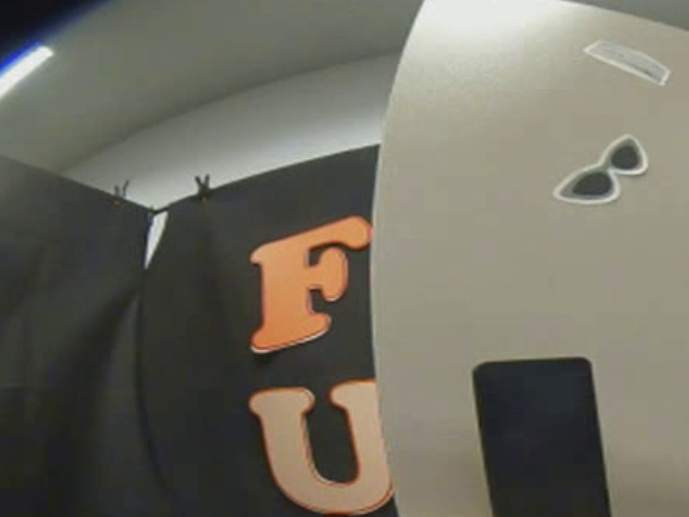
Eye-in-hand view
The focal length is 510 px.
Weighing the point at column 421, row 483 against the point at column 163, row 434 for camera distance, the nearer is the point at column 421, row 483.
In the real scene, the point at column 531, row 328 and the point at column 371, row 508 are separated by 17.0 inches, point to point.
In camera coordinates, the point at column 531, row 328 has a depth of 6.2 inches.
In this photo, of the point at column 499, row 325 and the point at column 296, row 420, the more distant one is the point at column 296, row 420.
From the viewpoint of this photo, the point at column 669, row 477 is 5.0 inches away.
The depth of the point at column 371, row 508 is 19.1 inches.
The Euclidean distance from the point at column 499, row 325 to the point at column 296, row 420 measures 16.8 inches.
